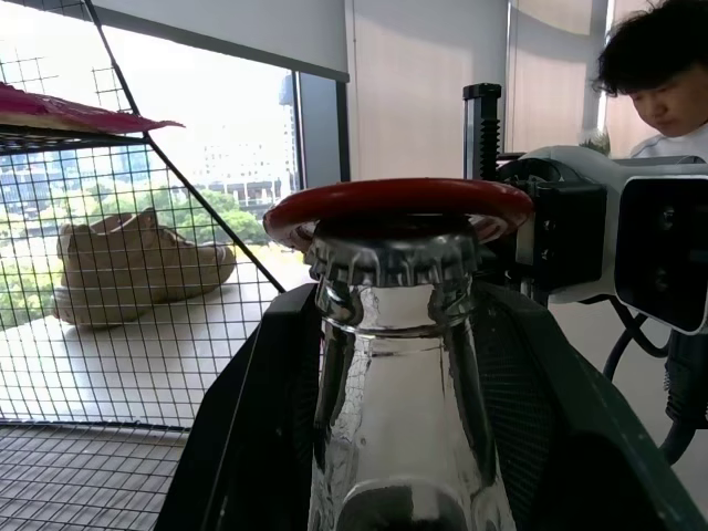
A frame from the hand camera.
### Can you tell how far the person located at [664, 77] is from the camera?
845 millimeters

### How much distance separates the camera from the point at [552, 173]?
167 millimeters

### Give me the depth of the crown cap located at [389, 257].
66 millimeters

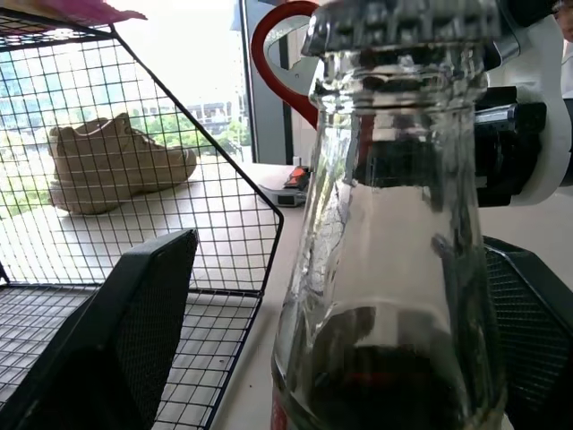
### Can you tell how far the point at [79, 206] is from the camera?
504 millimeters

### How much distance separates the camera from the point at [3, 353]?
234 millimeters

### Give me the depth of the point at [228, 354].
224 millimeters

